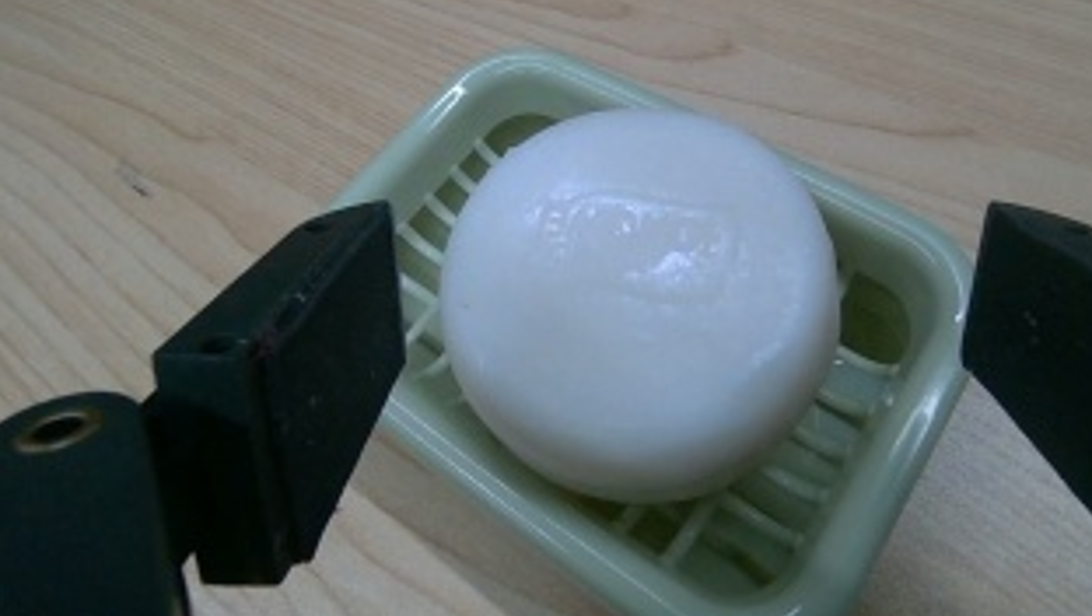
[INFO] the pale green soap dish depth from viewpoint (metres): 0.125
[INFO] the white soap grip opening (metres): 0.062
[INFO] the white soap depth (metres): 0.116
[INFO] the white soap at <642, 302> → the pale green soap dish at <743, 561> length (metres): 0.048
